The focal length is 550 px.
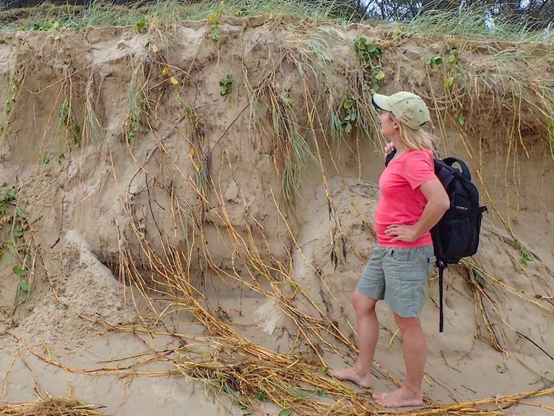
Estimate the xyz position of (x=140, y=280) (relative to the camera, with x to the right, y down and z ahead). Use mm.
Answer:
(-994, 526, 3970)

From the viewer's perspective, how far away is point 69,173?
14.4 ft

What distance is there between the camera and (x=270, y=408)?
3.14 metres

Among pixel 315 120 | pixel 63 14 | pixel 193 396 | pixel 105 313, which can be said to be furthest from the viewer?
pixel 63 14

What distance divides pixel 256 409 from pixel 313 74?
258cm

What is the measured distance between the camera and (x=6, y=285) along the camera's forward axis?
156 inches

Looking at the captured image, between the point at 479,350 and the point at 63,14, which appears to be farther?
the point at 63,14

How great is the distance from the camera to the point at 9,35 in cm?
486

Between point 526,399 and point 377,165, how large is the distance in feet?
6.77

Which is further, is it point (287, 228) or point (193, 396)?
point (287, 228)

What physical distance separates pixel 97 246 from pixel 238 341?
132 centimetres

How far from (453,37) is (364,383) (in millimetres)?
3093

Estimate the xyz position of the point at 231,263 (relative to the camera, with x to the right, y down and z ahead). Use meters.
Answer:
(-0.35, 0.43, 4.21)

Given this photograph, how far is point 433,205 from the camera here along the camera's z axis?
2.81 m

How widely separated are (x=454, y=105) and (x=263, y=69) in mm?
1625

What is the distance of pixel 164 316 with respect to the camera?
3843 millimetres

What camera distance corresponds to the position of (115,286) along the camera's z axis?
3.88 meters

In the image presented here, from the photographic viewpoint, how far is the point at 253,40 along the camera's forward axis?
4.50 meters

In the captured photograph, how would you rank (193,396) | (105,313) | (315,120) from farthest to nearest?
1. (315,120)
2. (105,313)
3. (193,396)

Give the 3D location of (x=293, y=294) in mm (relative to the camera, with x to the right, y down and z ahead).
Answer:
(120, 624, 3966)

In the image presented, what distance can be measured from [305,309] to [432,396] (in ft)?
3.29

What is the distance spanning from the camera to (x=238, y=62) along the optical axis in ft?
14.8
